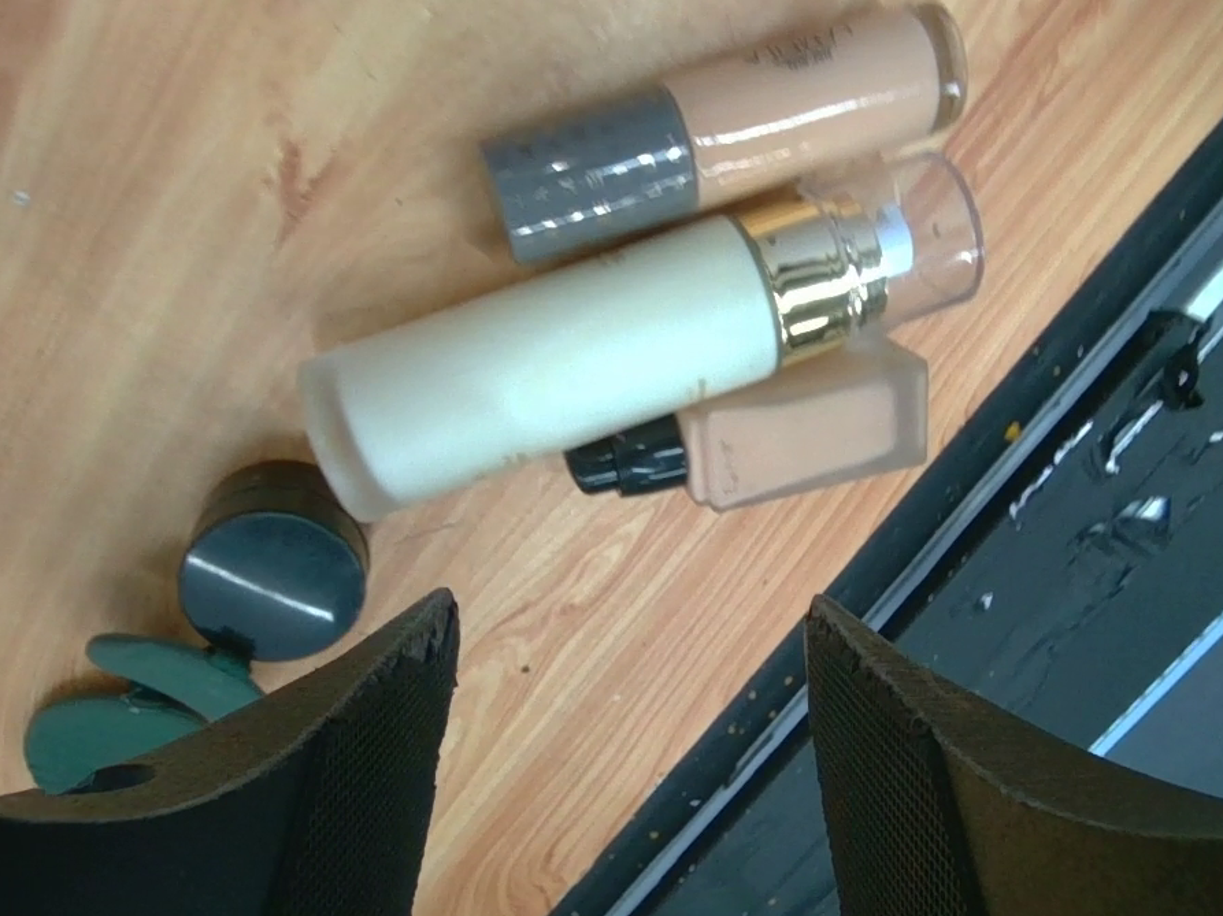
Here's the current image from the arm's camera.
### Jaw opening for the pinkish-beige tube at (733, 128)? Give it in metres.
Somewhere near 0.031 m.

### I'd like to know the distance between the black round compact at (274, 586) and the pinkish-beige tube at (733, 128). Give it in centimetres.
They're about 15.7 cm apart.

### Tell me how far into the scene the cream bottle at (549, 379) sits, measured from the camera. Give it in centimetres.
Its depth is about 20.8 cm.

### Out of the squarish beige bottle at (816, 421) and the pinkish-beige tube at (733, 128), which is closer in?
Looks like the pinkish-beige tube.

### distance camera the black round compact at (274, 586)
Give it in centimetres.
Around 22.3 cm.

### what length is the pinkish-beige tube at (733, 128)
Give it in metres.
I make the pinkish-beige tube at (733, 128) about 0.115 m.

